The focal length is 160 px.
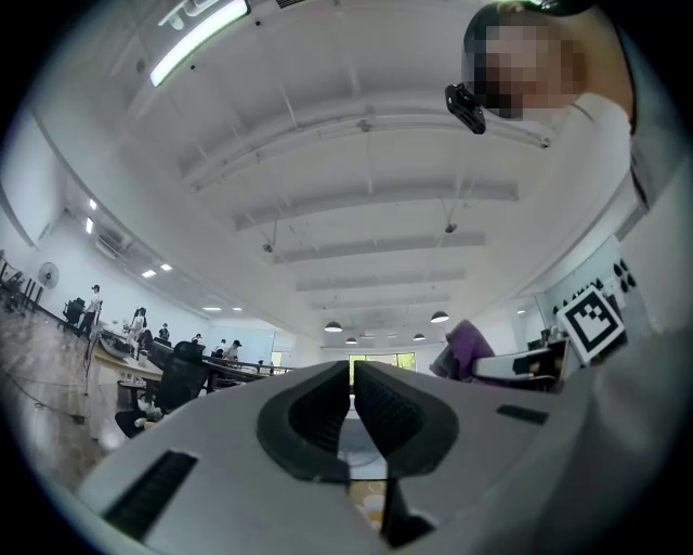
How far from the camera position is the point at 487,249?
357.6 centimetres

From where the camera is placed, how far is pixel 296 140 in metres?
1.675

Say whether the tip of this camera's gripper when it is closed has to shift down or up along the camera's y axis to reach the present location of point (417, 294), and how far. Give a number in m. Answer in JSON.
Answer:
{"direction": "down", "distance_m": 0.521}

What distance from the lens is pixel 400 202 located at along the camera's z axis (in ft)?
8.263

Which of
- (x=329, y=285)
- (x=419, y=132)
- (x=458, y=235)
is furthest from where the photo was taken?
(x=329, y=285)

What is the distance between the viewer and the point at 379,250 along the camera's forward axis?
12.563ft

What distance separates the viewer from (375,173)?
2.299 meters

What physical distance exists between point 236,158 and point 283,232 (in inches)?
75.05

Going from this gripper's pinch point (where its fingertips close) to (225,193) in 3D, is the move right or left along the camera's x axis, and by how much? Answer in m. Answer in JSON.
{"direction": "left", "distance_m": 2.267}

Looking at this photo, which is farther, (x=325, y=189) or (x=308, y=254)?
(x=308, y=254)

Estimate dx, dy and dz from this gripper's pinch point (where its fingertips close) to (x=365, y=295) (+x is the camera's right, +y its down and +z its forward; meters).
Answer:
(0.583, 0.565, 5.674)

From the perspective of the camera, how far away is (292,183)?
2.422 m

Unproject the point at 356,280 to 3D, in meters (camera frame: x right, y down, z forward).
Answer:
(0.251, 0.067, 5.176)

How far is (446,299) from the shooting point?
553.4cm

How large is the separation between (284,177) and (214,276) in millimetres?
2321

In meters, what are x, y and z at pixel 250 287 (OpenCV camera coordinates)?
(-2.408, 0.237, 3.646)

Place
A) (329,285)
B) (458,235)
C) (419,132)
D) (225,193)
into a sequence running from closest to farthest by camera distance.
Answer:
(419,132), (225,193), (458,235), (329,285)

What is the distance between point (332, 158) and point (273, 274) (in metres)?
3.523

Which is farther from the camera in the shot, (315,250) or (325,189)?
(315,250)

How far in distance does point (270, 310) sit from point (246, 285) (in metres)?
1.086

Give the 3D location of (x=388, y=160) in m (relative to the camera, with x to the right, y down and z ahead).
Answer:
(0.583, -1.744, 2.087)

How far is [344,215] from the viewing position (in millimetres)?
3109

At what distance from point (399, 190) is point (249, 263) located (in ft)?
11.977

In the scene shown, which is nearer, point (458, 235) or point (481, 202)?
point (481, 202)

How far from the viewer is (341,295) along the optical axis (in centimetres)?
581.3

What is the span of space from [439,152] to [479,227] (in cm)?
211.4

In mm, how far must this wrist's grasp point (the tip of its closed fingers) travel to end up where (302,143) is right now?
2465
